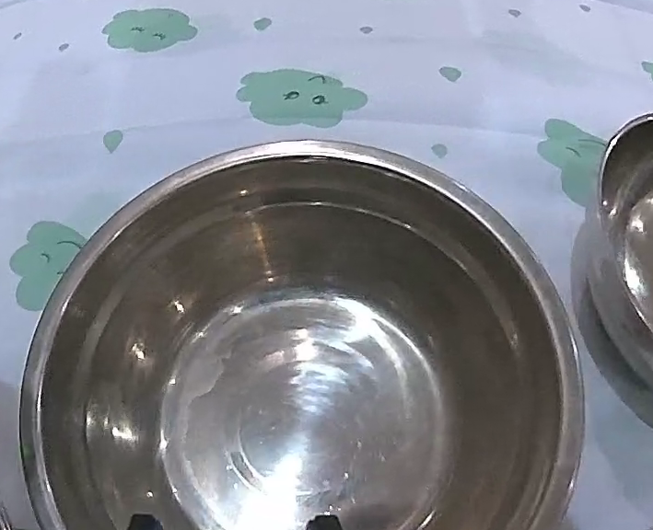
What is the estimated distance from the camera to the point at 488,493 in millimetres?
170

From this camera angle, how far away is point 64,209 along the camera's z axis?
0.271 metres

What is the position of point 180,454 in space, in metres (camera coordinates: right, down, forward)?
(-0.057, 0.074, 0.209)

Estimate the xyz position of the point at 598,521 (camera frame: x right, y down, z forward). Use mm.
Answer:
(112, 93, 189)

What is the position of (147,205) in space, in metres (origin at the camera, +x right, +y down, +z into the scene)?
(-0.063, -0.023, 0.195)

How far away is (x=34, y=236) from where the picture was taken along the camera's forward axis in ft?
0.869

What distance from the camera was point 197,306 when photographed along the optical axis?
0.224 metres

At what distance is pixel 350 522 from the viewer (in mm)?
194

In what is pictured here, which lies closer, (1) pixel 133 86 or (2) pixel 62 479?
(2) pixel 62 479

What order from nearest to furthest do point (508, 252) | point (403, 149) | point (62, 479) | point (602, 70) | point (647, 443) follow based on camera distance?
point (62, 479), point (508, 252), point (647, 443), point (403, 149), point (602, 70)

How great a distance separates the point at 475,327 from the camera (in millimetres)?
197

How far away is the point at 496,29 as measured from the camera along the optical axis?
1.037ft

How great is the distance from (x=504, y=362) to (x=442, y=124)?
140 mm

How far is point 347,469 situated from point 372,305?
66 mm

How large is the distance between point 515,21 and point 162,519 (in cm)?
33.6

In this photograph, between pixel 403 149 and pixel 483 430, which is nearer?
pixel 483 430

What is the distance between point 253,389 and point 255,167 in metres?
0.088

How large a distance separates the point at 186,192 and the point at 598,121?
0.222m

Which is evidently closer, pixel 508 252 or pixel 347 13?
pixel 508 252

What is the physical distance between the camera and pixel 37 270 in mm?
255

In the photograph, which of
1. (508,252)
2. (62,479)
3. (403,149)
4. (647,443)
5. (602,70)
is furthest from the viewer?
(602,70)

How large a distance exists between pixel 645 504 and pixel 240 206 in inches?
7.90

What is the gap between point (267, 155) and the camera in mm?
202
